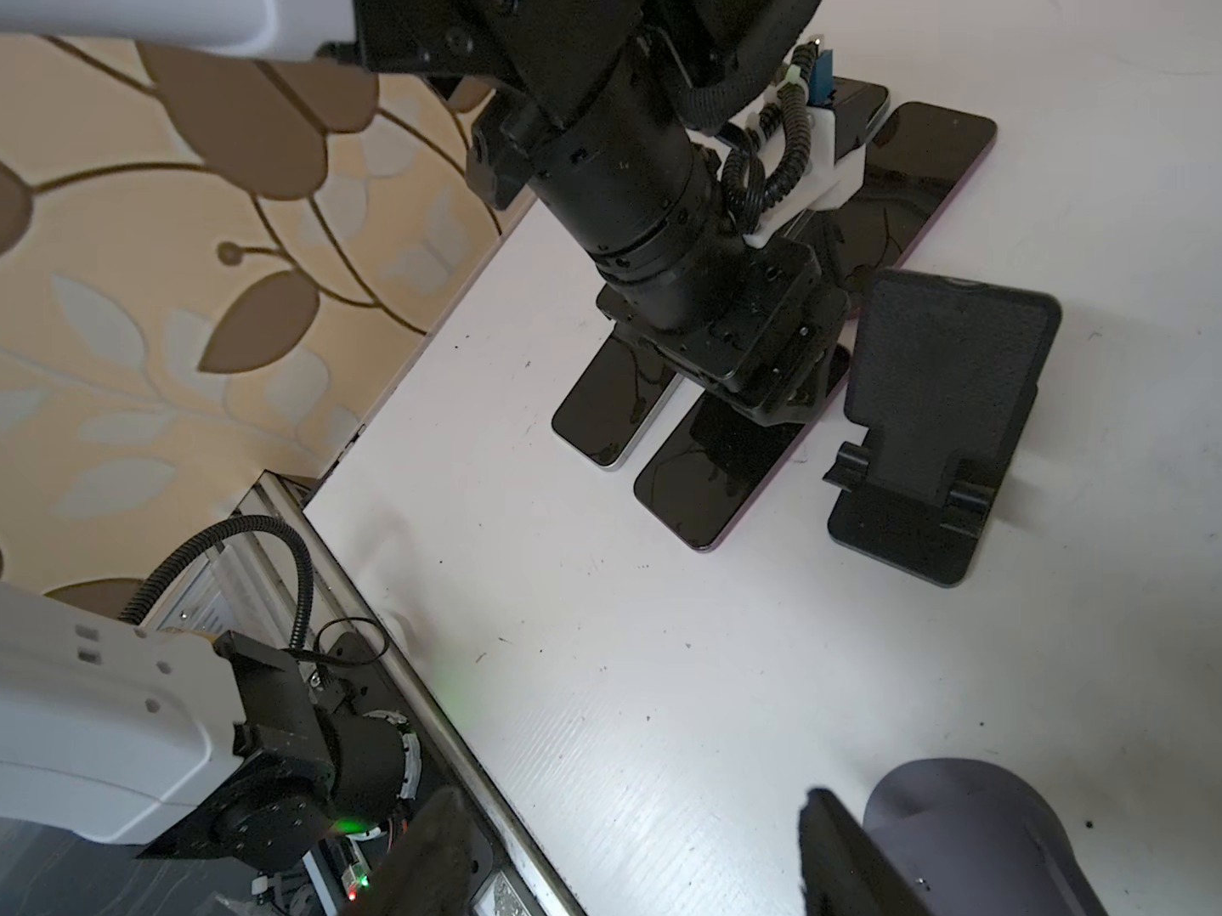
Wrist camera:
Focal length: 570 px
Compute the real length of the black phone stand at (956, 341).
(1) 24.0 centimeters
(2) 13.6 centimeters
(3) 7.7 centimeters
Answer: 2
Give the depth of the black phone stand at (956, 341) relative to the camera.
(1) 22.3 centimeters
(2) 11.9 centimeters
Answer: 1
